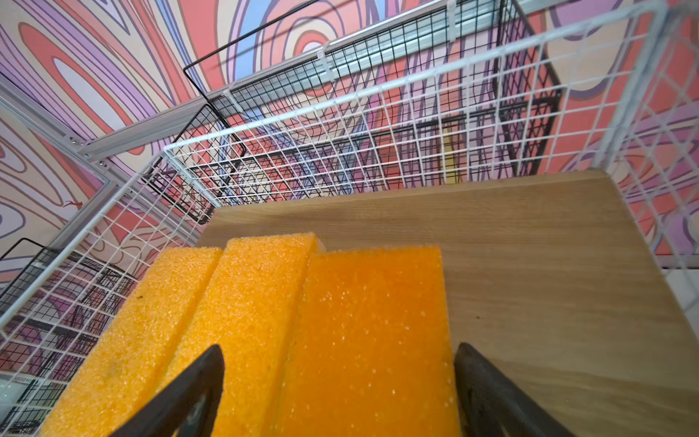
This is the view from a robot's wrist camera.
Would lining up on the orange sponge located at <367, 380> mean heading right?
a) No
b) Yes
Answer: b
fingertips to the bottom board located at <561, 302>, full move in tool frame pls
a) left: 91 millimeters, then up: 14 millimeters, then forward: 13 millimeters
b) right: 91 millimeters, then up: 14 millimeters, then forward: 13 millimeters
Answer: b
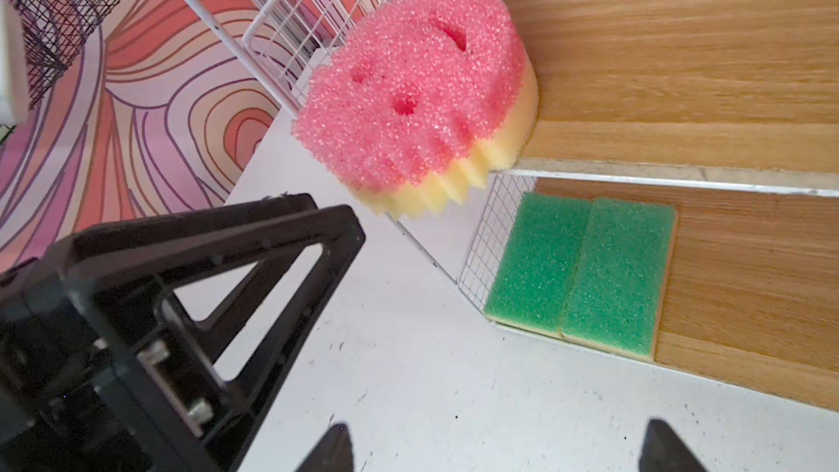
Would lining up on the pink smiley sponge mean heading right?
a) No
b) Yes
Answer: a
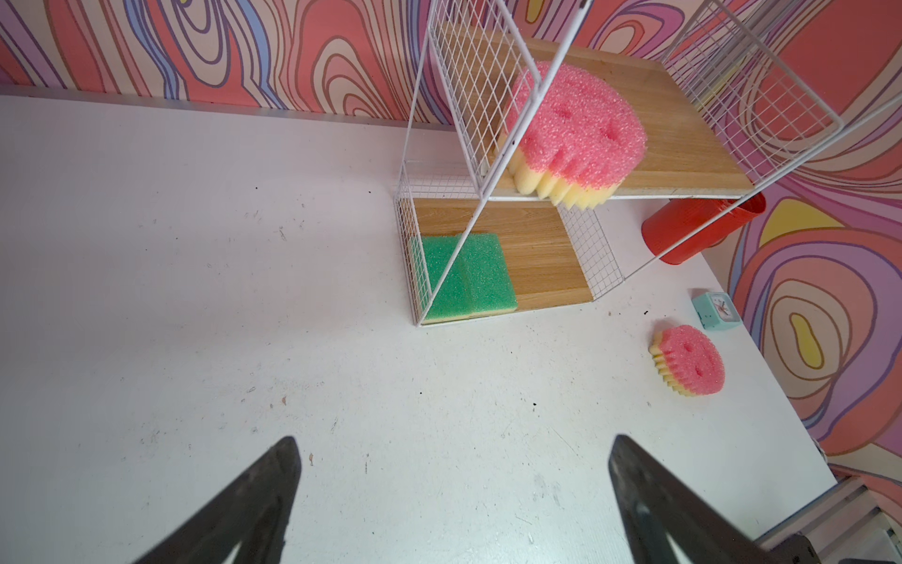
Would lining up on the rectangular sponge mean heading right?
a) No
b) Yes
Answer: b
